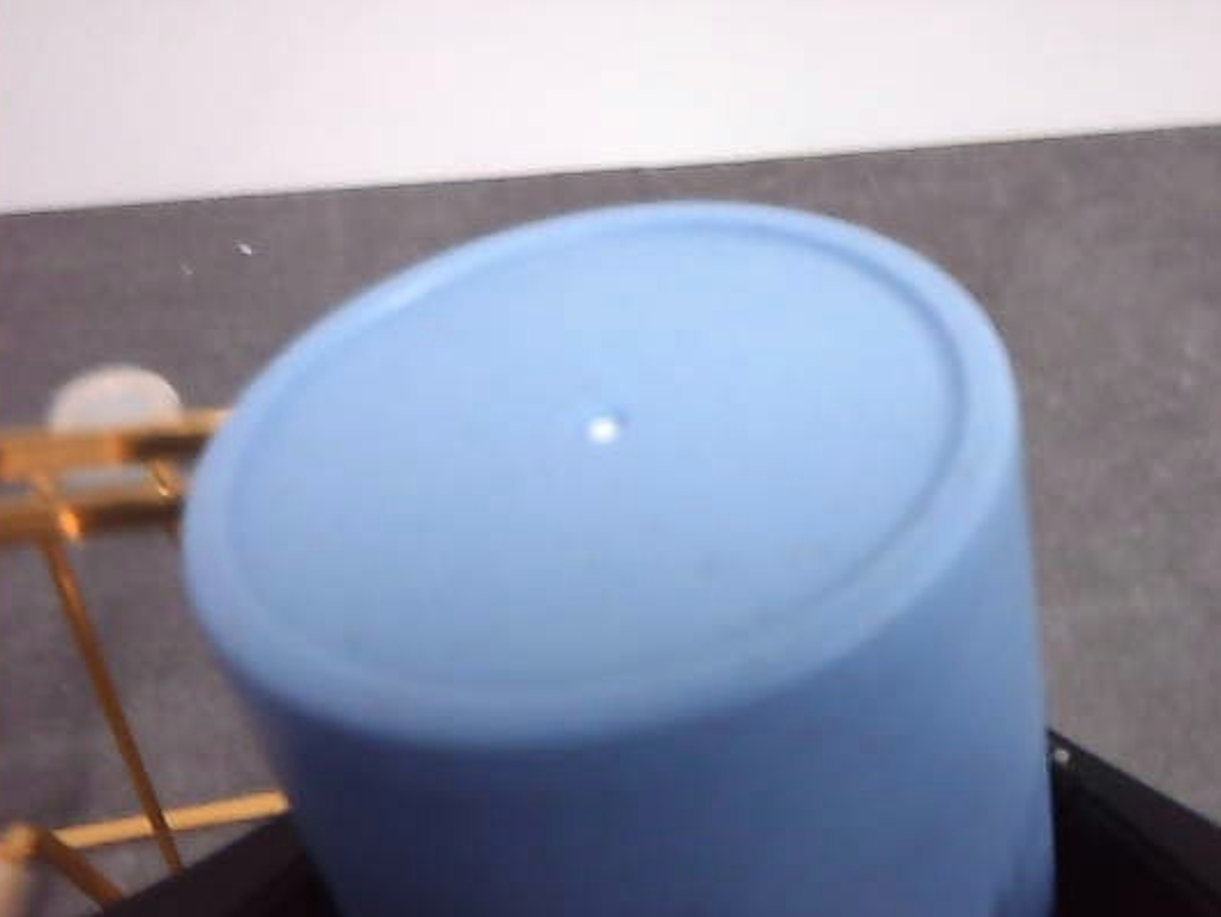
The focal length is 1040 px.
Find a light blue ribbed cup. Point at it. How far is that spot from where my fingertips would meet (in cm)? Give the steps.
Where the fingertips would meet: pixel (728, 763), depth ≈ 13.3 cm
Light blue ribbed cup: pixel (607, 551), depth ≈ 6.9 cm
Forward = object depth − fingertip depth = 6.9 − 13.3 = -6.4 cm
Right of the fingertips ≈ -0.8 cm
Down from the fingertips ≈ -2.7 cm
Total distance = √(forward² + right² + down²) = √((-6.4)² + (-0.8)² + (-2.7)²) = 7.0 cm
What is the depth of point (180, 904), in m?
0.089
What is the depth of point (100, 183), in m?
0.500
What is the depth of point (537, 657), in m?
0.064
